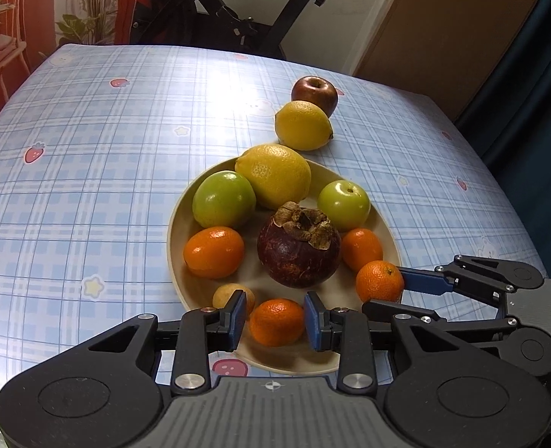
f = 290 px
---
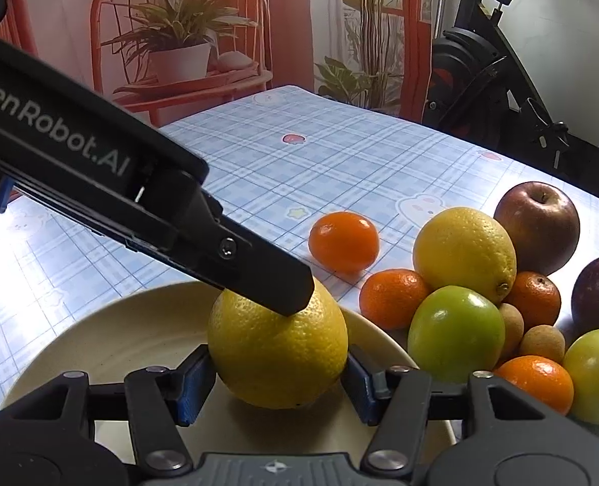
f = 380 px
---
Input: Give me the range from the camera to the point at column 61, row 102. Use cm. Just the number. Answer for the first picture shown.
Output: 26.4
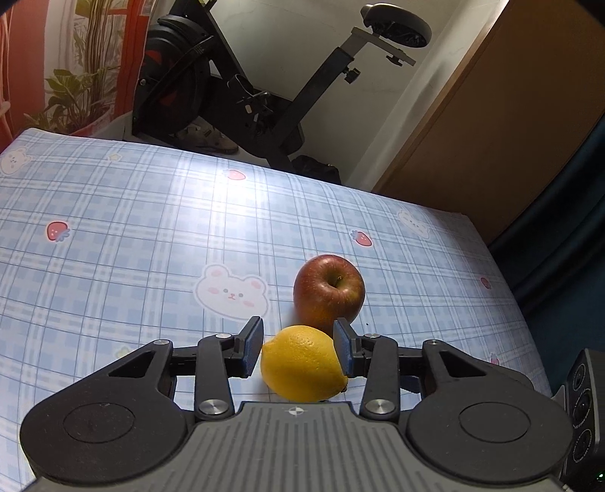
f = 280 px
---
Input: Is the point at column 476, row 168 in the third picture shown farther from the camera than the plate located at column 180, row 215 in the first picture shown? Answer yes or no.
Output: yes
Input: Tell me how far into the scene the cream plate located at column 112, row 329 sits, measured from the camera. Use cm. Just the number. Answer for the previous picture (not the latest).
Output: 17.1
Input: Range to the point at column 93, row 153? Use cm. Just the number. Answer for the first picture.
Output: 23.9
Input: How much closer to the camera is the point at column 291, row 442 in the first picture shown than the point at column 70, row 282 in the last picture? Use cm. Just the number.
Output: 14.0
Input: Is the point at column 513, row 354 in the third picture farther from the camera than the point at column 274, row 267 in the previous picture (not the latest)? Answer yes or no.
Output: yes
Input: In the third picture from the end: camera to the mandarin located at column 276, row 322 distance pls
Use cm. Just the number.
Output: 16.4
